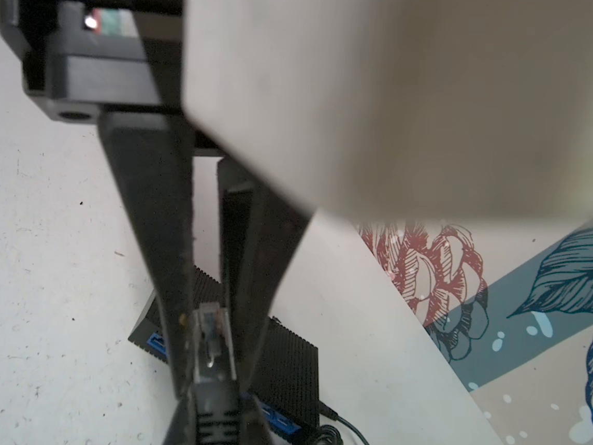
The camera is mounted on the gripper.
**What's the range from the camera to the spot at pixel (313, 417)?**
Roughly 254 millimetres.

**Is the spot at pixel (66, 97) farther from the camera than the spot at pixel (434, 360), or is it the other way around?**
The spot at pixel (434, 360).

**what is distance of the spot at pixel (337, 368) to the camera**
Roughly 350 millimetres.

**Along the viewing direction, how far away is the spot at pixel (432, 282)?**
Roughly 580 millimetres.

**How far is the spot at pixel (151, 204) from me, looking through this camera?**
Roughly 78 millimetres.

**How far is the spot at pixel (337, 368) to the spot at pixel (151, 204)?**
Roughly 310 millimetres.

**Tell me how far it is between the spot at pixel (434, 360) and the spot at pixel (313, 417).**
Roughly 281 millimetres.

